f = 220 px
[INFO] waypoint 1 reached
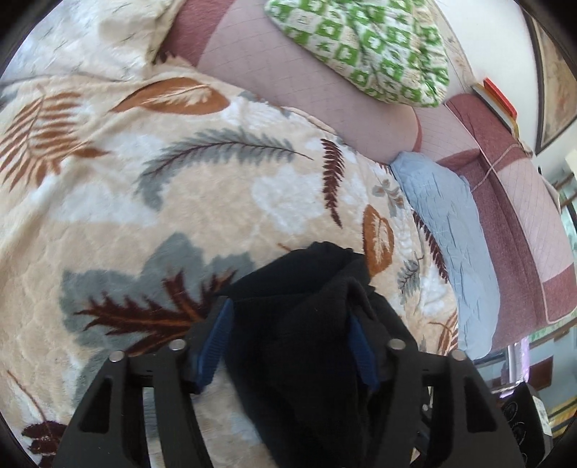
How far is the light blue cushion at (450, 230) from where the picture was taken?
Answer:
Roughly 44.0 cm.
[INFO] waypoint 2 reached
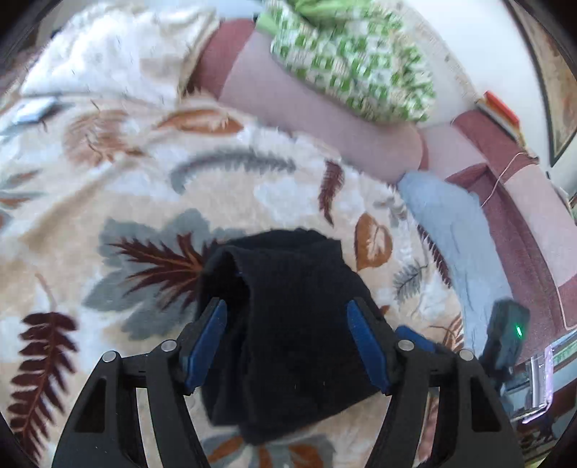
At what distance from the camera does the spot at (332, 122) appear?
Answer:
That's 47.6 cm.
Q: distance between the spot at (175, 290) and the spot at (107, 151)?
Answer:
Roughly 20.5 cm.
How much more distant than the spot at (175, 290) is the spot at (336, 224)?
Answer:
17.8 cm, approximately.
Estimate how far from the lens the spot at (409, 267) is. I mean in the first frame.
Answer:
Looks like 39.0 cm.
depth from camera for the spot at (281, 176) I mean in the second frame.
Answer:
That's 34.7 cm.
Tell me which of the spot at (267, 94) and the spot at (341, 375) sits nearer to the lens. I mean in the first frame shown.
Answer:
The closer one is the spot at (341, 375).
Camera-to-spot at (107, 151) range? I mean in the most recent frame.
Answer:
The spot at (107, 151) sits about 19.3 cm away.
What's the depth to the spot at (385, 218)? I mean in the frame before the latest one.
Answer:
Estimated at 40.3 cm.
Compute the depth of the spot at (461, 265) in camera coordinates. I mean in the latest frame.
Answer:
Maybe 40.6 cm.
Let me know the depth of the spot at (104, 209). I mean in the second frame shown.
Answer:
It's roughly 16.4 cm from the lens.
